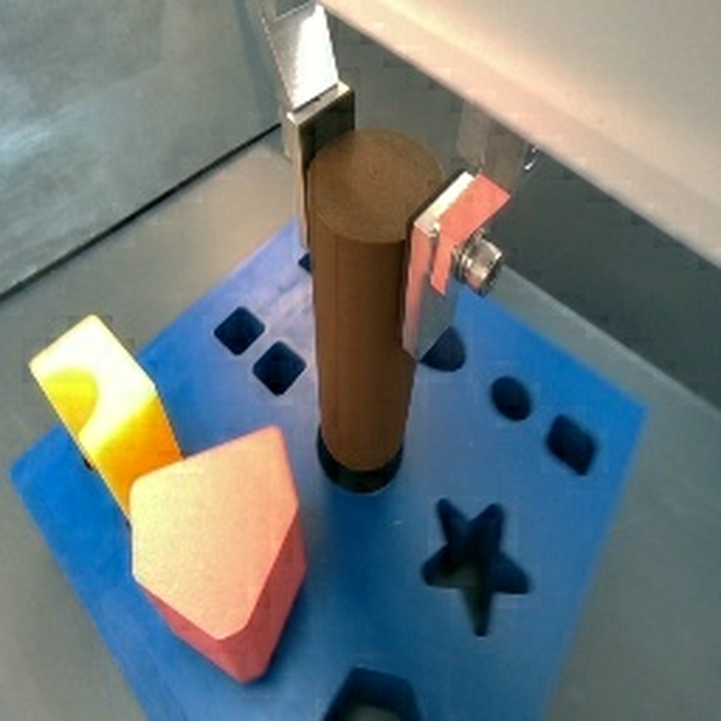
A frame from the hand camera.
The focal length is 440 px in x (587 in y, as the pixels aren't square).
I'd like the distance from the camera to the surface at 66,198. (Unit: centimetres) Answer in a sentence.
In camera coordinates, the surface at 66,198 has a depth of 35.3 centimetres.
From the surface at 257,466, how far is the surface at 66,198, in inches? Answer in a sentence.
The 3D distance between the surface at 257,466 and the surface at 66,198 comes to 12.3 inches.
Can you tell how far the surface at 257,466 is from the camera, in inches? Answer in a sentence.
The z-distance from the camera to the surface at 257,466 is 5.9 inches.
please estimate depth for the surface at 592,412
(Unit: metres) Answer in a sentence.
From where the picture was taken, the surface at 592,412 is about 0.227 metres away.
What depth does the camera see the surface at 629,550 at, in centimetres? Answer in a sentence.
The estimated depth of the surface at 629,550 from the camera is 24.2 centimetres.
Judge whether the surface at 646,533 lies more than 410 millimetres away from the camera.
no
